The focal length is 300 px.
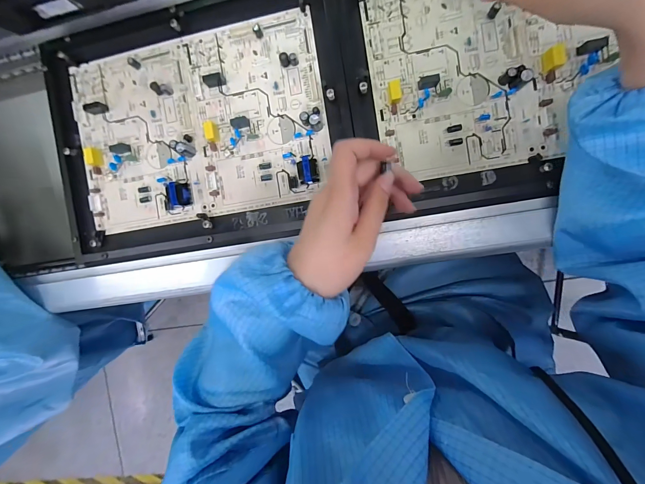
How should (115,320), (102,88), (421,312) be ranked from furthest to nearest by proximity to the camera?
(115,320) → (421,312) → (102,88)

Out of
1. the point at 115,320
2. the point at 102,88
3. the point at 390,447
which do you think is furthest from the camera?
the point at 115,320

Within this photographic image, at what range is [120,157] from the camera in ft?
1.11

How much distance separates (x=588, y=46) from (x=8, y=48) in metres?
0.63

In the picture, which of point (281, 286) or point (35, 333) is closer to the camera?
point (281, 286)

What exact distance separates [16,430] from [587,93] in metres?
0.69

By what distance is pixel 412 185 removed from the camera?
0.25m

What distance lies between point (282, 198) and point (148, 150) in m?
0.17

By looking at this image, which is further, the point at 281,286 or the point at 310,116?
the point at 310,116

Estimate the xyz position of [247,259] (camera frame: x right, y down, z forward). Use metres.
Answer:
(-0.058, 0.013, 0.234)

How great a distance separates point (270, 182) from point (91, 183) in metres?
0.21

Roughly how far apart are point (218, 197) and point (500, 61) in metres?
0.32

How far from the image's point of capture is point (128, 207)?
0.34 meters

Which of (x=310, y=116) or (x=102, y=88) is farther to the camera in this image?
(x=102, y=88)

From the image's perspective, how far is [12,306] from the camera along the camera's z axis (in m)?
0.33

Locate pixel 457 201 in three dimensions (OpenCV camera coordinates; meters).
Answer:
(0.135, -0.041, 0.311)

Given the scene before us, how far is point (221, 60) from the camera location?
323 millimetres

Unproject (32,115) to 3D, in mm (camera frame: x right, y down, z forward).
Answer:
(-468, -205, 467)

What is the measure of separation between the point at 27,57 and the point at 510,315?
0.70 m

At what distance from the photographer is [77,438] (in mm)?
1207

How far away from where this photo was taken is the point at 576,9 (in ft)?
0.66

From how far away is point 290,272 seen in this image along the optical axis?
227mm

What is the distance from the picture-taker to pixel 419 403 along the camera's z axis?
21.3 centimetres
